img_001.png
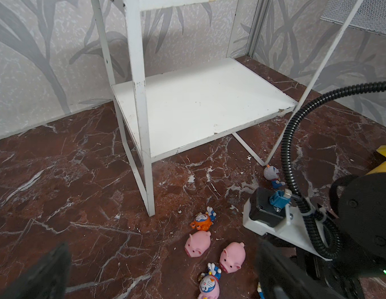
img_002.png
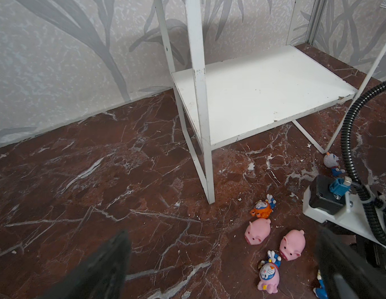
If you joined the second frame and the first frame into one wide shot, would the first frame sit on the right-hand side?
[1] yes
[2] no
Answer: [1]
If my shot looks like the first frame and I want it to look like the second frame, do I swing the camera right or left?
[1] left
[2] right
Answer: [1]
